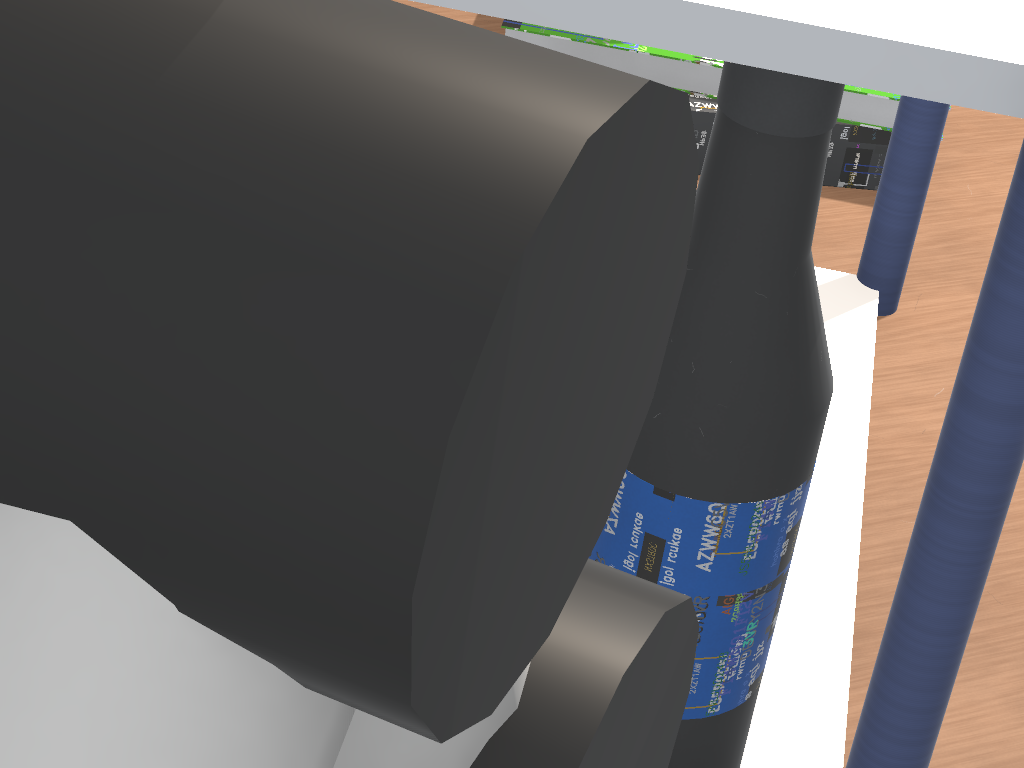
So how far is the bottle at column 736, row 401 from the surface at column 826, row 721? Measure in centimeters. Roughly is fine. approx 16 centimeters
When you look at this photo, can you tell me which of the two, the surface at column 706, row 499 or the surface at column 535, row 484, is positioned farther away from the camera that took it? Probably the surface at column 706, row 499.
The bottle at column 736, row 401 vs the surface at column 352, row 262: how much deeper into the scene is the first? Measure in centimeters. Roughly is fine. Roughly 31 centimeters.
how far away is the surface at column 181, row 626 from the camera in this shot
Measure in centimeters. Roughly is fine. Its depth is about 28 centimeters.
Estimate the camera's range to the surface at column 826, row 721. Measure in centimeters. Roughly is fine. 69 centimeters.
